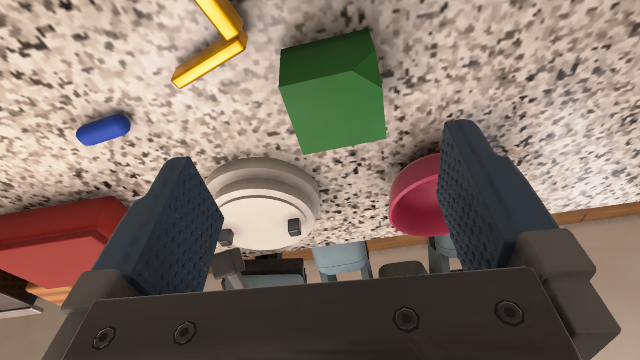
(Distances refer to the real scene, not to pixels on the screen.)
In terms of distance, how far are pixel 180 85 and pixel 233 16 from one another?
0.169ft

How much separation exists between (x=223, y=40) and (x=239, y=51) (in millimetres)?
13

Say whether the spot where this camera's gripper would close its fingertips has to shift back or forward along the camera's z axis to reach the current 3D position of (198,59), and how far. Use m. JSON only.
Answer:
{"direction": "forward", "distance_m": 0.048}

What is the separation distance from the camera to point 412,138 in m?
0.249

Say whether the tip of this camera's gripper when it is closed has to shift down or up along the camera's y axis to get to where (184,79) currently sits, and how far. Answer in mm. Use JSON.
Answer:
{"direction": "up", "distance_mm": 56}

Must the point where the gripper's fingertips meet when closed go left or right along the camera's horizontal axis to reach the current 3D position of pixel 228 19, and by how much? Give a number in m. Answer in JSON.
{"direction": "left", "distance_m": 0.045}

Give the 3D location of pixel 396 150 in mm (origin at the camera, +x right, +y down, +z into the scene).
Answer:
(61, -24, 258)

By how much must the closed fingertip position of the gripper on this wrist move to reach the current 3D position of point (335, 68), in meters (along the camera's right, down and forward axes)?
(0.008, -0.055, 0.032)

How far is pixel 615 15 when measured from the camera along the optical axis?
0.608ft

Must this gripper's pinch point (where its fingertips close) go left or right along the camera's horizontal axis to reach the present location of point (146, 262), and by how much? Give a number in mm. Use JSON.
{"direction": "left", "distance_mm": 50}

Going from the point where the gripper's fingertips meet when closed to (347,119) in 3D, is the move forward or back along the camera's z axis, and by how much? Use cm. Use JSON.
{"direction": "forward", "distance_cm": 5.0}

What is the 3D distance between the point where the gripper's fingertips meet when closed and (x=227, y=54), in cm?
9.4

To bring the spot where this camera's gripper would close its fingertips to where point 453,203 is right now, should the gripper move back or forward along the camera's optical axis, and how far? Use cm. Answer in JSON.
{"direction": "back", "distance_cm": 2.0}

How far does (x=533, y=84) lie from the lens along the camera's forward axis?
0.218 metres

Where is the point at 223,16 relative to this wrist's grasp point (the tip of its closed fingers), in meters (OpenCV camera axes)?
(-0.048, -0.080, 0.028)

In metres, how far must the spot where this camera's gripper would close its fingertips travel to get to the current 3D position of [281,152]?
0.127

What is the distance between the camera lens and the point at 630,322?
5.586ft

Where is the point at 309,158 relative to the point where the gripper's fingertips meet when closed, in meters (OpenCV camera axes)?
(-0.008, -0.016, 0.129)

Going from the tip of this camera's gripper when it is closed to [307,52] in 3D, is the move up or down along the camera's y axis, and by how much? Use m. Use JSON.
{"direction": "up", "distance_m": 0.070}
